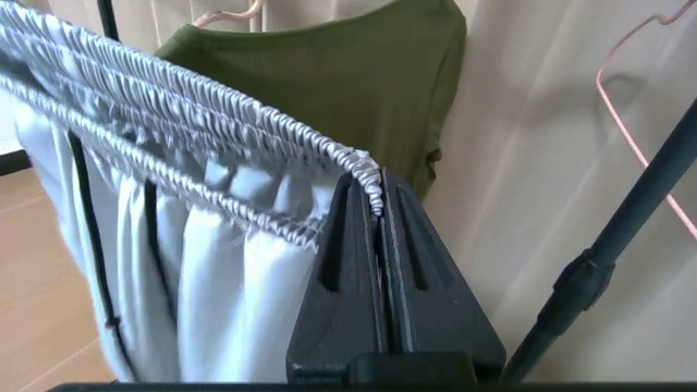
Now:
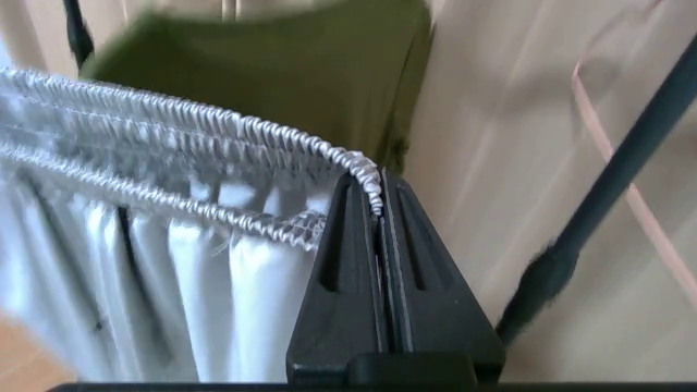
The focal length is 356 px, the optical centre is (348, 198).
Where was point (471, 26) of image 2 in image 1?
[493, 39]
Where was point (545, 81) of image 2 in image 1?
[569, 90]
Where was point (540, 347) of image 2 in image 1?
[571, 357]
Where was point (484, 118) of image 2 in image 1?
[508, 128]
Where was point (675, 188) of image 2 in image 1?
out of view
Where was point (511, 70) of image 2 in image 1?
[534, 80]
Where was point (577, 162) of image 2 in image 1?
[605, 170]
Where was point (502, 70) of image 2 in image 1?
[526, 81]
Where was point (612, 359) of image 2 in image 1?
[649, 370]
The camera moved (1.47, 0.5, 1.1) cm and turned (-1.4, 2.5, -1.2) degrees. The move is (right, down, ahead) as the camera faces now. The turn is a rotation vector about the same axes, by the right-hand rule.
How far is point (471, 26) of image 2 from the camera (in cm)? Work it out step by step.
Same point in image 1: (493, 39)
Lens distortion: small
Corrected for the turn = (493, 39) rotated by (1.4, -2.5, 1.2) degrees = (480, 34)
Shift in x = 480 - 471 = 9 px, too small to triangulate
Depth by eye ≈ 40.8 cm
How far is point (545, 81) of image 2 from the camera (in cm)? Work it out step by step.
Same point in image 1: (569, 90)
Lens distortion: small
Corrected for the turn = (569, 90) rotated by (1.4, -2.5, 1.2) degrees = (552, 88)
Shift in x = 552 - 545 = 7 px, too small to triangulate
Depth by eye ≈ 40.5 cm
